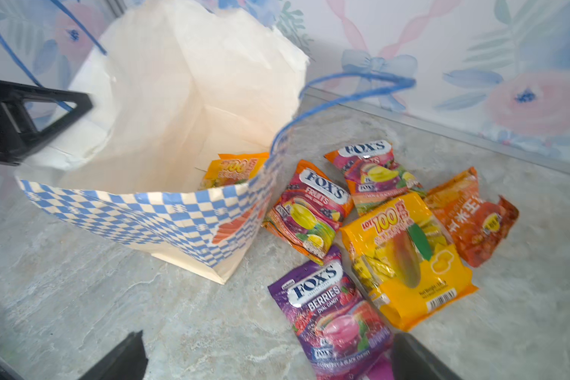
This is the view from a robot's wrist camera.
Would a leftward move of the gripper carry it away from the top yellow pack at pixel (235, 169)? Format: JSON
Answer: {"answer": false}
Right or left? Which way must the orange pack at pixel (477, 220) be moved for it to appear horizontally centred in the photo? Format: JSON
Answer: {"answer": "left"}
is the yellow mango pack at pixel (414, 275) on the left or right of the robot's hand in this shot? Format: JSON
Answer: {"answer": "right"}
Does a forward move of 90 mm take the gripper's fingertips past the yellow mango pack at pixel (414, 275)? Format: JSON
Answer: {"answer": false}
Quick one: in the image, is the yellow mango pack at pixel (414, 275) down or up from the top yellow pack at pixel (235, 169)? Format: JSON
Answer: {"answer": "down"}
